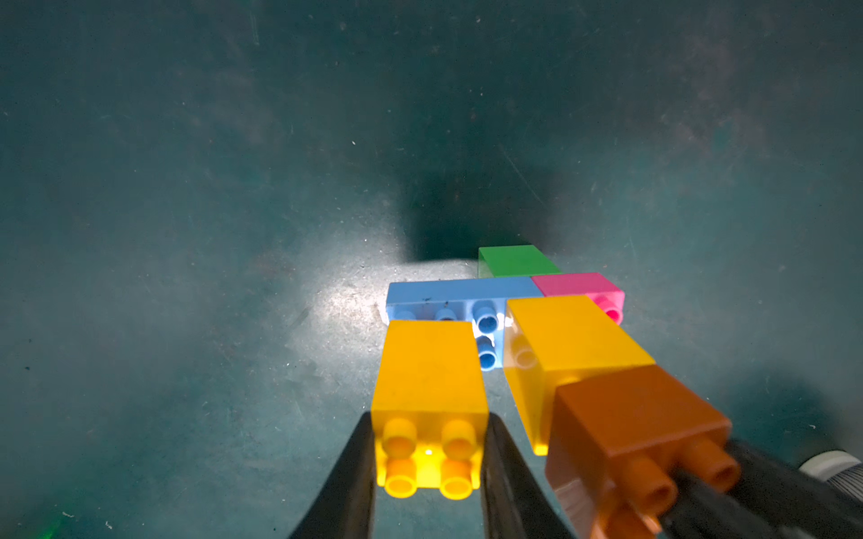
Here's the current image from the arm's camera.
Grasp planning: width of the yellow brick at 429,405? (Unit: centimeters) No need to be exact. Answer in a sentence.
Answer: The estimated width of the yellow brick at 429,405 is 3 cm.
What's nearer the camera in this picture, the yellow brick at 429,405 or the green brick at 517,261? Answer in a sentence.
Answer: Of the yellow brick at 429,405 and the green brick at 517,261, the lower depth value goes to the yellow brick.
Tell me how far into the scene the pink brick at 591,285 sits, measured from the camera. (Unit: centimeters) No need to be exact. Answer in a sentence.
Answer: The pink brick at 591,285 appears at a camera distance of 13 cm.
